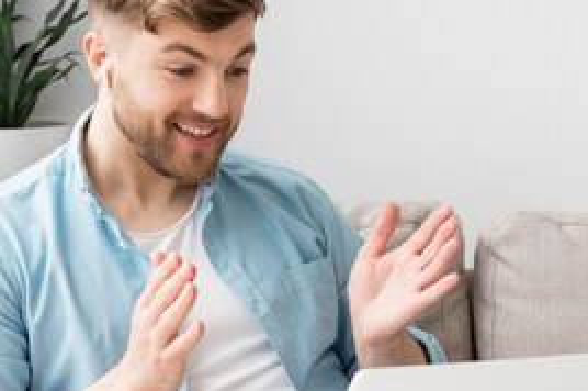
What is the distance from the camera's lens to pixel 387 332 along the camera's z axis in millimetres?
2239

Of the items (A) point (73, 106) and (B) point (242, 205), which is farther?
(A) point (73, 106)

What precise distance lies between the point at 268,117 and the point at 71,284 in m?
1.13

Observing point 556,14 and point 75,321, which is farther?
point 556,14

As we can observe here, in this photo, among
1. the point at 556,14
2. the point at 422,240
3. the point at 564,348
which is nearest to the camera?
the point at 422,240

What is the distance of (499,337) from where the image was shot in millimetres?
2713

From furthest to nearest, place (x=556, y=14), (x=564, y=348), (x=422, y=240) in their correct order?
(x=556, y=14), (x=564, y=348), (x=422, y=240)

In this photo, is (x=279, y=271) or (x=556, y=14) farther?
(x=556, y=14)

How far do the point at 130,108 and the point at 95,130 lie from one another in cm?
9

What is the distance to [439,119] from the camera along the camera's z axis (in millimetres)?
3362

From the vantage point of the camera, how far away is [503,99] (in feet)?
11.0

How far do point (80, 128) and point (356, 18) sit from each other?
1.04 metres

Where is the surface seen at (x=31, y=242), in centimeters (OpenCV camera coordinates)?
(-30, 6, 231)

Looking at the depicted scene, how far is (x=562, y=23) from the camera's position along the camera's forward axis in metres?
3.33

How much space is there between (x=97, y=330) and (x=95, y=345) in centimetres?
2

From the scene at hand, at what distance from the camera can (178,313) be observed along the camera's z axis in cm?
203

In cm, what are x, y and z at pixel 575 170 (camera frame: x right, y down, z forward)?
(48, -4, 335)

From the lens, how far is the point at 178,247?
7.82 feet

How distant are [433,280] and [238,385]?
1.03 feet

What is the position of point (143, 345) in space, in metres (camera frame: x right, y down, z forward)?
(-0.16, 0.16, 2.06)

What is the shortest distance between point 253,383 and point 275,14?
1.13 meters

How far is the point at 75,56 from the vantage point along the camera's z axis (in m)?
3.41

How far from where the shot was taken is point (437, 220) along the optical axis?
2222 millimetres
